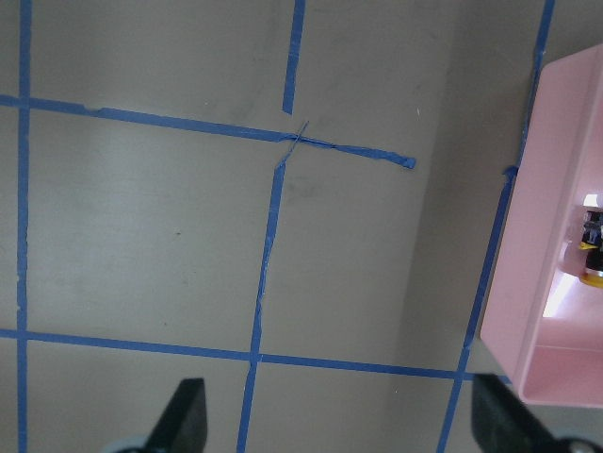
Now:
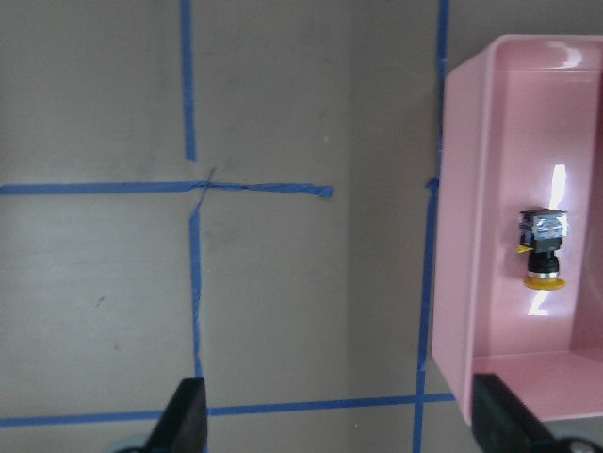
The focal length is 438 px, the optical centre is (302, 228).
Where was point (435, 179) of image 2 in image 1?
[514, 167]
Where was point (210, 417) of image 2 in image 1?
[261, 363]
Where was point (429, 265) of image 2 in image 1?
[492, 249]
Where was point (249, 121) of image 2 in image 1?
[348, 82]
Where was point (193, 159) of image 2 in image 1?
[289, 111]
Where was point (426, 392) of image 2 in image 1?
[467, 370]
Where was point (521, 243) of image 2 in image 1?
[584, 240]
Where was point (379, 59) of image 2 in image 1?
[482, 41]
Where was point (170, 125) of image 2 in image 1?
[273, 75]
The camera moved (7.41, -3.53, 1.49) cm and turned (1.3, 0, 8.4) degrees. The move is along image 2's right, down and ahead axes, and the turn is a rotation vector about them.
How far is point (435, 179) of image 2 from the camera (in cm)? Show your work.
Same point in image 1: (514, 167)
Lens distortion: small
Without the rotation = (514, 167) rotated by (-1.3, 0, -8.4) degrees = (503, 147)
Shift in x = 503 - 435 = 68 px
Pixels from centre = 503 - 302 = 201 px
Depth = (focal length · move right - pixels from centre · move ahead) / shift = (438 · 7.41 - 201 · 1.49) / 68 = (3245.58 - 299.49) / 68 = 2946.09 / 68 = 43.3 cm
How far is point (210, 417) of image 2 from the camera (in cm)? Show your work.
Same point in image 1: (261, 363)
Lens distortion: small
Without the rotation = (261, 363) rotated by (-1.3, 0, -8.4) degrees = (282, 379)
Shift in x = 282 - 210 = 72 px
Pixels from centre = 282 - 302 = -20 px
Depth = (focal length · move right - pixels from centre · move ahead) / shift = (438 · 7.41 - (-20) · 1.49) / 72 = (3245.58 - (-29.8)) / 72 = 3275.38 / 72 = 45.5 cm
